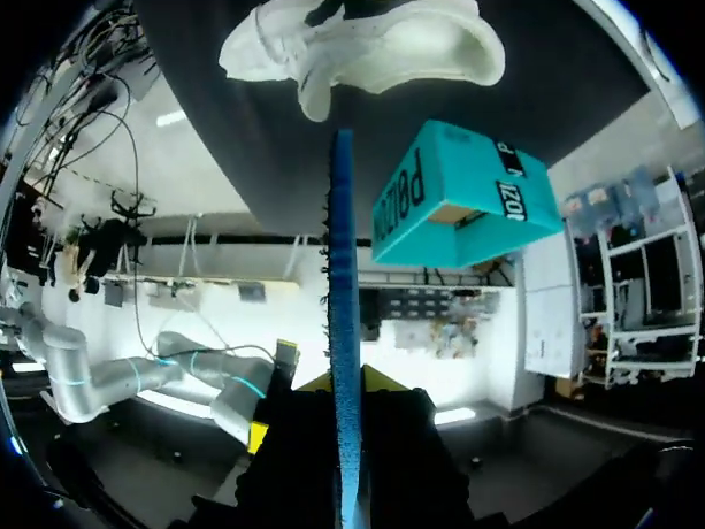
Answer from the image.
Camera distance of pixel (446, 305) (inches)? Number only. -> 112.3
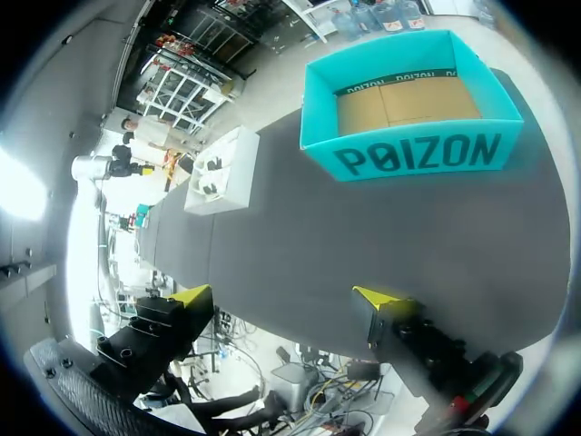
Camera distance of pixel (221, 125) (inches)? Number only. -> 120.9
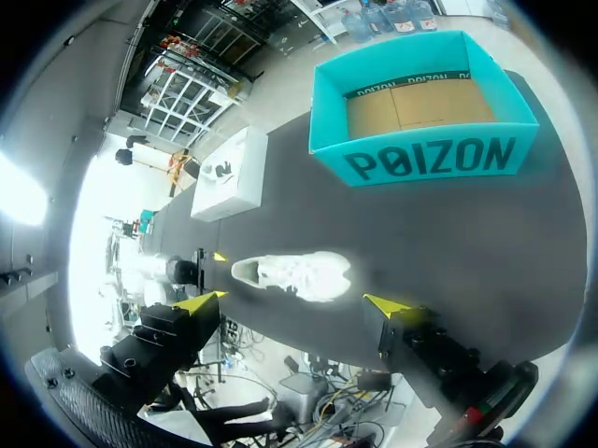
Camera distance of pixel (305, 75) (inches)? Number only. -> 78.0
